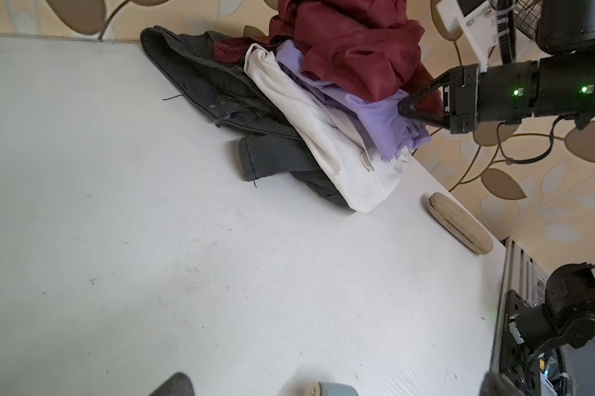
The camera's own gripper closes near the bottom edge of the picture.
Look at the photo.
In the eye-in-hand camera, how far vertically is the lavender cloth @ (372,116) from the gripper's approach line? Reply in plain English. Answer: Approximately 3.6 centimeters up.
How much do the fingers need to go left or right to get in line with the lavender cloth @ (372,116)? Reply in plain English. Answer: It comes to 5.2 centimeters right.
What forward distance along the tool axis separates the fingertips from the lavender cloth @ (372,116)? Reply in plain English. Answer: 35.3 centimeters or so.
